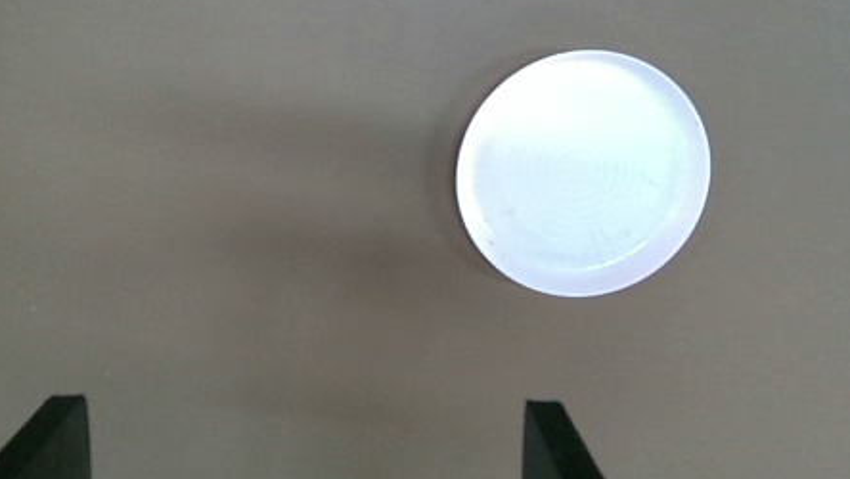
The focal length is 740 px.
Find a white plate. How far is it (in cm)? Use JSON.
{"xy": [584, 154], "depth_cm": 55.0}
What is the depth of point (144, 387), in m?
0.59
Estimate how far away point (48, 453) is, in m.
0.13
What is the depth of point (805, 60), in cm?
53.6
